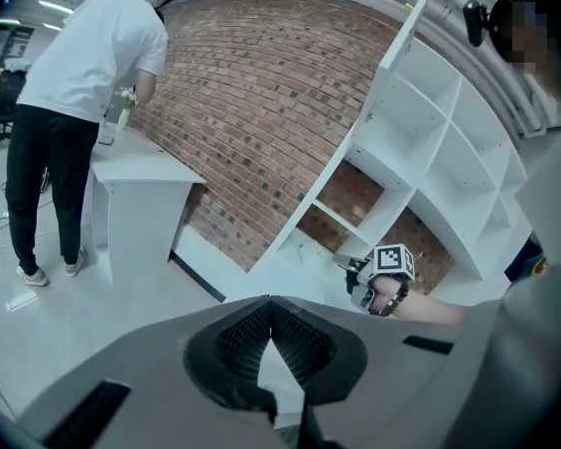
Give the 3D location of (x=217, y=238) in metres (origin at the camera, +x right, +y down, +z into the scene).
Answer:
(-0.429, 0.100, 0.978)

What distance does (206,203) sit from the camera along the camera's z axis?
3.071ft

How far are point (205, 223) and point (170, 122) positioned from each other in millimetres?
862

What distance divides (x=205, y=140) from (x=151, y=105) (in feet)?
2.769

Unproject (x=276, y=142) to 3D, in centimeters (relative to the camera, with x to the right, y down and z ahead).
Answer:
(-1.8, -45.5, 77.2)

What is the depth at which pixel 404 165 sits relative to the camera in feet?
1.914

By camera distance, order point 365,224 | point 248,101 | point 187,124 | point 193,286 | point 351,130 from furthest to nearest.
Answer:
point 193,286
point 187,124
point 248,101
point 365,224
point 351,130

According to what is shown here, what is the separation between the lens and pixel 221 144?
831 millimetres

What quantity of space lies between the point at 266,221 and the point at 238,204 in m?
0.202

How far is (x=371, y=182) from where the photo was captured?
0.717 metres

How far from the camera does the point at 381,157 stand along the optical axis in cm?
42.1

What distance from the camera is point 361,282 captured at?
310mm

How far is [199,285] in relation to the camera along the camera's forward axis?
104.1 centimetres

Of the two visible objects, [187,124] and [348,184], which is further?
[187,124]

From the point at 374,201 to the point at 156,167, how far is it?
118.0 centimetres

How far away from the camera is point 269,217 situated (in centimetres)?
87.2

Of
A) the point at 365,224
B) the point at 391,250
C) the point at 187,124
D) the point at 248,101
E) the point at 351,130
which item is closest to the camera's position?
the point at 391,250

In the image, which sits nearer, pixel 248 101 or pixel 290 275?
pixel 290 275

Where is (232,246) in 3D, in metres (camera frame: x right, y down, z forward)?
(-0.318, 0.151, 0.968)

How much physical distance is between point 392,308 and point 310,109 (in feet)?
2.998

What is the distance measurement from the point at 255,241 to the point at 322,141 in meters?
0.695

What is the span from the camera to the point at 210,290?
1052 mm

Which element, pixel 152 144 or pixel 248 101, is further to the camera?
pixel 152 144
